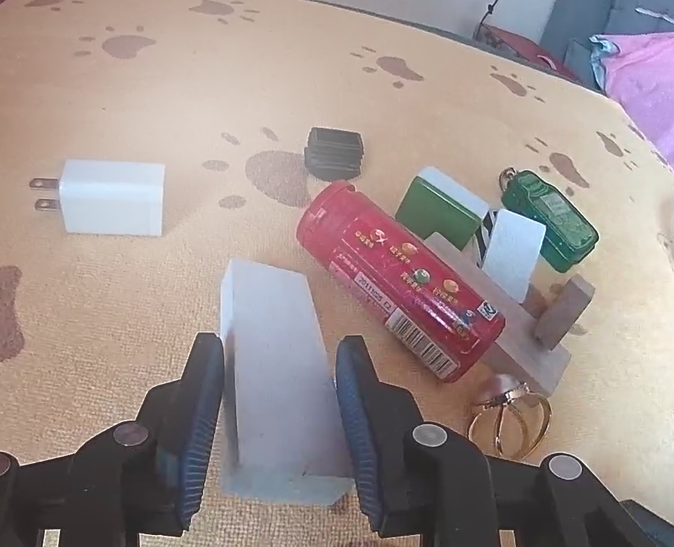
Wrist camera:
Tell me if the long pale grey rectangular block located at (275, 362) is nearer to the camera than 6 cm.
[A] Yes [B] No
[B]
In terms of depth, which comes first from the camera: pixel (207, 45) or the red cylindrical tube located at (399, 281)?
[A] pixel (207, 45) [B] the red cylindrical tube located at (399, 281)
[B]
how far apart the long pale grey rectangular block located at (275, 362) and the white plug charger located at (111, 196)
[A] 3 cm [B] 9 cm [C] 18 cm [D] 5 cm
[B]
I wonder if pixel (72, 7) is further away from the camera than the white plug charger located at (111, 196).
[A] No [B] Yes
[B]
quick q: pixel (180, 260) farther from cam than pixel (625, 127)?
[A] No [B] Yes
[A]
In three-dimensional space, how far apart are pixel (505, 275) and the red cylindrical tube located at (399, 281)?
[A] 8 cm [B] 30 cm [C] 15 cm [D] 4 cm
[A]
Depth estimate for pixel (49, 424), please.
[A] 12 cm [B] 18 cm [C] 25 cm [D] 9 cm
[A]
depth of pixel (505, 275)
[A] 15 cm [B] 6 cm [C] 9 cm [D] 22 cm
[D]
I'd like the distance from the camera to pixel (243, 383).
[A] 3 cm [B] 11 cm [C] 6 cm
[B]
